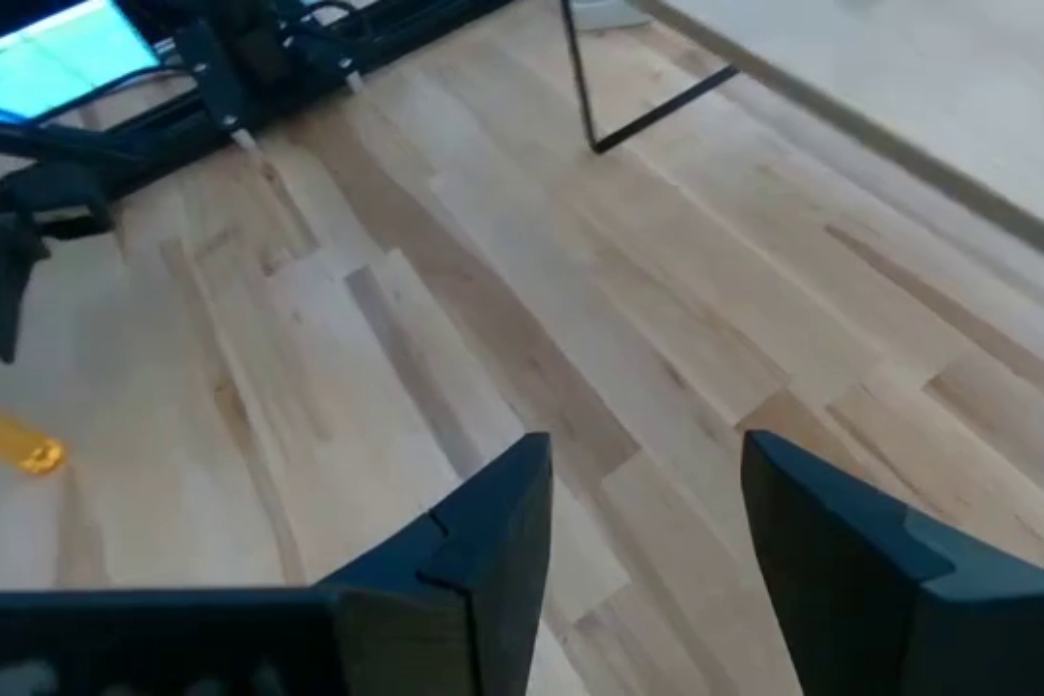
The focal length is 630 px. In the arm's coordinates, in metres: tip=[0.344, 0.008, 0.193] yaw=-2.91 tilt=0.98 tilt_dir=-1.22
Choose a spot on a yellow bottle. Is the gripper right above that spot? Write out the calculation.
Yellow bottle: at (2, 437)
Where the gripper would land: (706, 653)
Error right in the picture ~ -0.379 m
Error up in the picture ~ 0.111 m
Picture right, in the arm's axes = (cos(yaw), sin(yaw)) = (cos(-2.91), sin(-2.91)) = (-0.973, -0.230)
Picture up, in the arm's axes = (-sin(yaw), cos(yaw)) = (0.230, -0.973)
Move = error right * picture right + error up * picture up = -0.379 * (-0.973, -0.230) + 0.111 * (0.230, -0.973) = (0.394, -0.021) m
Goal = tip + move = (0.344, 0.008) + (0.394, -0.021) = (0.738, -0.013) m
Distance to move = sqrt(0.394**2 + (-0.021)**2) = 0.395 m
Lined up (within 0.02 m)? 0.395 >= 0.02, so no
